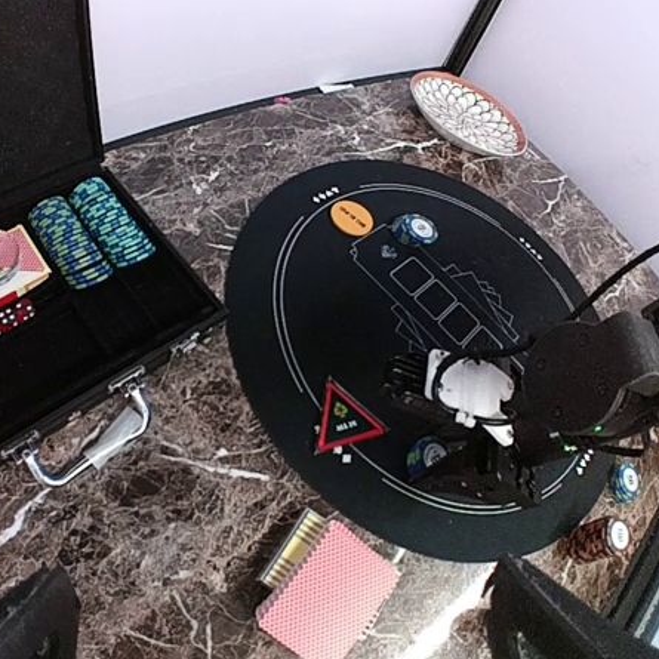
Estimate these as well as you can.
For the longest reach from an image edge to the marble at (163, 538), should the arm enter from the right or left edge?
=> right
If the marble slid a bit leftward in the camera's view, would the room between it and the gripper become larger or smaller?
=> larger
